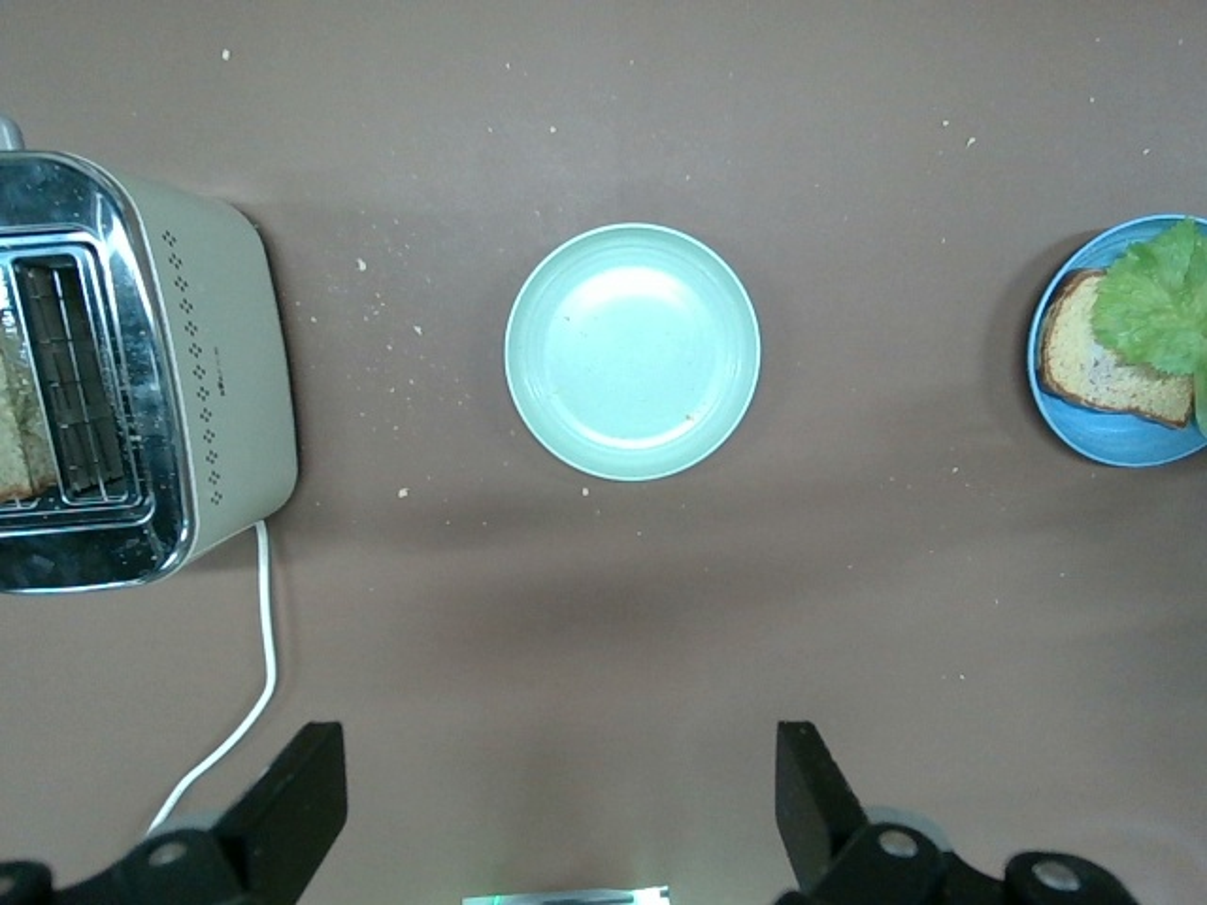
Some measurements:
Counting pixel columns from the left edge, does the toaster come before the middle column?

Yes

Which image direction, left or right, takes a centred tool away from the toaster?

Right

